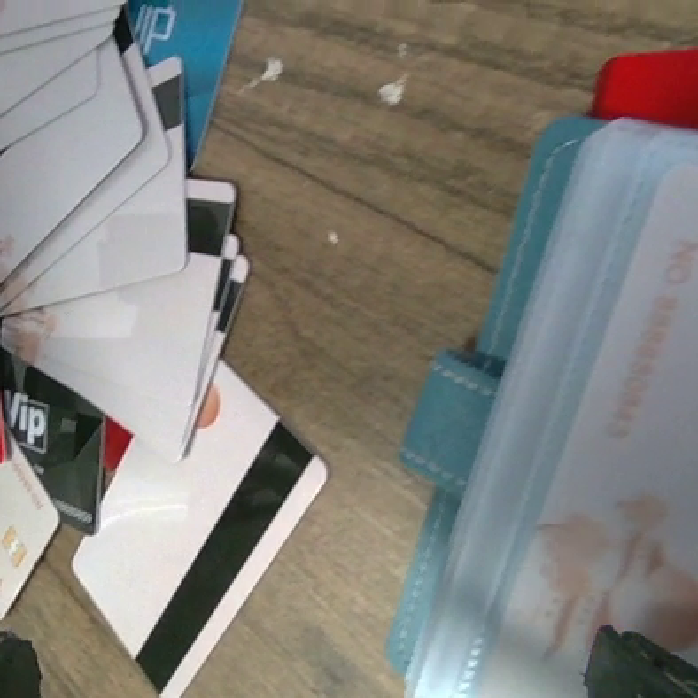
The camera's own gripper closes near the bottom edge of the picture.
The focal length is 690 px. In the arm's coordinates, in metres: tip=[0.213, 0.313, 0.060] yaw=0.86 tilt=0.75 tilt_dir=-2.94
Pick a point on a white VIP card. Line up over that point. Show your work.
White VIP card: pixel (192, 532)
Going straight down, the gripper lands at: (405, 629)
Offset right in the image ≈ -0.072 m
Offset up in the image ≈ 0.007 m
Image right, in the arm's axes = (cos(yaw), sin(yaw)) = (cos(0.86), sin(0.86)) = (0.652, 0.758)
Image up, in the arm's axes = (-sin(yaw), cos(yaw)) = (-0.758, 0.652)
Move = offset right × image right + offset up × image up = -0.072 × (0.652, 0.758) + 0.007 × (-0.758, 0.652) = (-0.052, -0.050) m
Goal = tip + move = (0.213, 0.313) + (-0.052, -0.050) = (0.161, 0.263) m
Length of the move = √((-0.052)² + (-0.050)²) = 0.072 m
Already lined up (within 0.02 m)? 0.072 ≥ 0.02, so no
